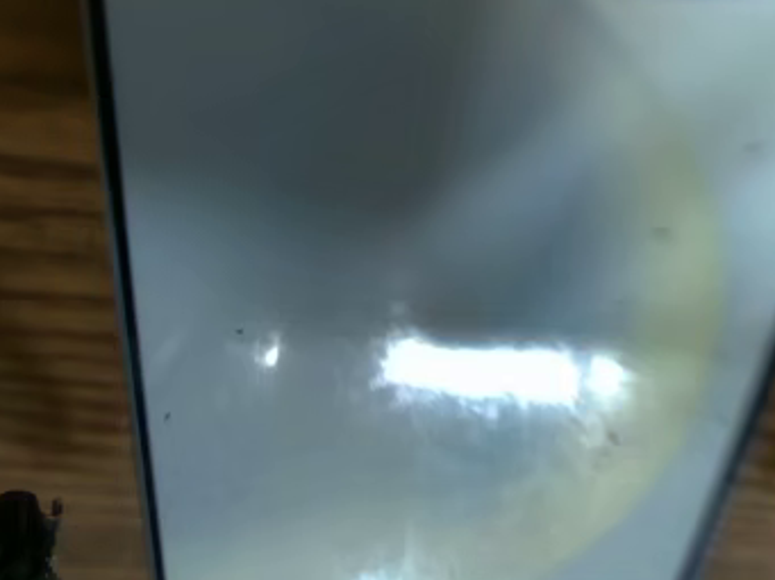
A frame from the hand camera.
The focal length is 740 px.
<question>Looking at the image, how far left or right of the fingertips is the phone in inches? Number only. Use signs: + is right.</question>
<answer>0.4</answer>
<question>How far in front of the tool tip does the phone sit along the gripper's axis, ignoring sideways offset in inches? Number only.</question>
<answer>0.3</answer>
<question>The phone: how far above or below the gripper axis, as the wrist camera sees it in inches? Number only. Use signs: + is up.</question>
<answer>2.2</answer>
